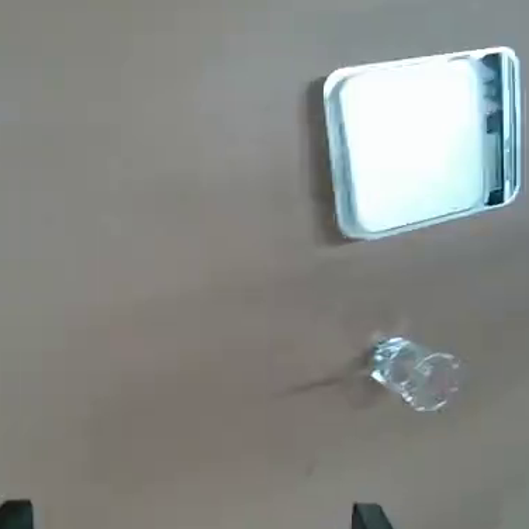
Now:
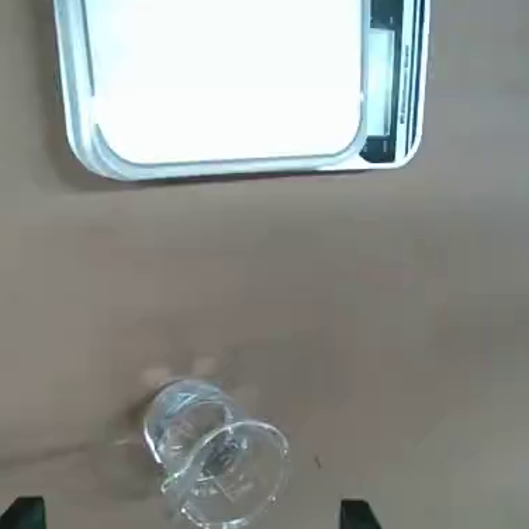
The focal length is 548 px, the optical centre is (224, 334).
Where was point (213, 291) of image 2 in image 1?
[403, 288]
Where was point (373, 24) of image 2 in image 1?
[488, 131]
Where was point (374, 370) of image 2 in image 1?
[500, 325]
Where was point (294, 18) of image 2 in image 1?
[446, 145]
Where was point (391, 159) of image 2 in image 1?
[502, 201]
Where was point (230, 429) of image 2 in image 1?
[425, 361]
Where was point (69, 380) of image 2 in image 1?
[333, 343]
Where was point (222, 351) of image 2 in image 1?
[410, 321]
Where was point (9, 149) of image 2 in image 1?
[305, 231]
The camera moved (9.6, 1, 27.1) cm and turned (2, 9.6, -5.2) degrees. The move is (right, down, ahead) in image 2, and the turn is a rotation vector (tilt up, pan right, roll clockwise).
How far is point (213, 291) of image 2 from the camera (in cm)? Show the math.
In image 1: (403, 288)
Lens distortion: small
Corrected for the turn = (403, 288) rotated by (-2, -9.6, 5.2) degrees = (308, 320)
Parallax in x = 308 - 213 = 95 px
Pixels from centre = 308 - 224 = 84 px
Depth = (focal length * move right - pixels from centre * move ahead) / parallax = (548 * 9.6 - 84 * 27.1) / 95 = (5260.8 - 2276.4) / 95 = 2984.4 / 95 = 31.4 cm
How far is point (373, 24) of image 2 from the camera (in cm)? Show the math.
In image 1: (488, 131)
Lens distortion: small
Corrected for the turn = (488, 131) rotated by (-2, -9.6, 5.2) degrees = (395, 184)
Parallax in y = 184 - 24 = 160 px
Pixels from centre = 184 - 334 = -150 px
Depth = (focal length * move down - pixels from centre * move ahead) / parallax = (548 * 1 - (-150) * 27.1) / 160 = (548 - (-4065)) / 160 = 4613 / 160 = 28.8 cm
